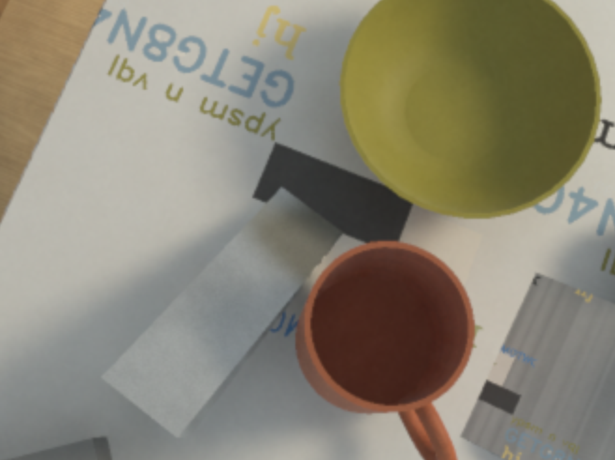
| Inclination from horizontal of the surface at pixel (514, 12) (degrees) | 59° |
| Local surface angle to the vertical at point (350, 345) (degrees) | 90° |
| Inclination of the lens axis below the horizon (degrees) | 79° |
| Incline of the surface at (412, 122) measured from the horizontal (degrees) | 2° |
